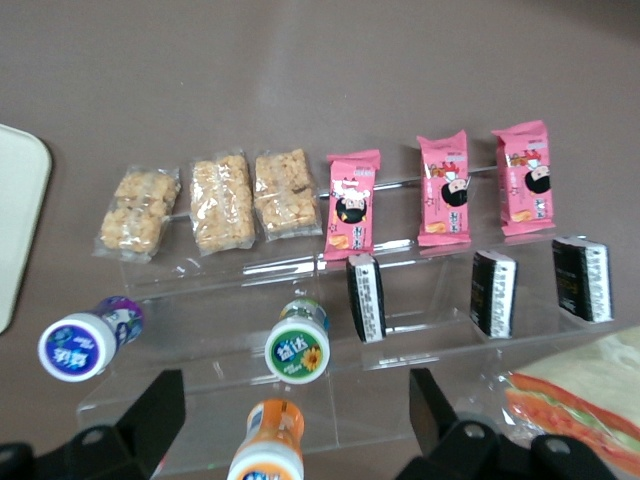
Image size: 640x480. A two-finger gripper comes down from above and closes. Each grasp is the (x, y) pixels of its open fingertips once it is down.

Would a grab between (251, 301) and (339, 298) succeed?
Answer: No

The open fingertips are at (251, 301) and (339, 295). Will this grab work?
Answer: No

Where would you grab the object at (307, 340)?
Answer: [[257, 336], [339, 346]]

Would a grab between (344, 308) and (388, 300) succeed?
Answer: Yes

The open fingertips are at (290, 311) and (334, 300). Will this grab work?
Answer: No

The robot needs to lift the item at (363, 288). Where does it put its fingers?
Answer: [[340, 298], [390, 290]]

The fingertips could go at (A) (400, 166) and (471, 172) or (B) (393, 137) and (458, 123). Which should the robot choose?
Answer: A

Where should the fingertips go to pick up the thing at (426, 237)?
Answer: [[405, 205], [468, 191]]

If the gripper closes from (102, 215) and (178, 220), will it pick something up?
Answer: Yes

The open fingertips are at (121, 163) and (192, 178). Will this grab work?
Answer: No

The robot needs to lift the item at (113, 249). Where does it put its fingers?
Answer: [[105, 206], [178, 222]]

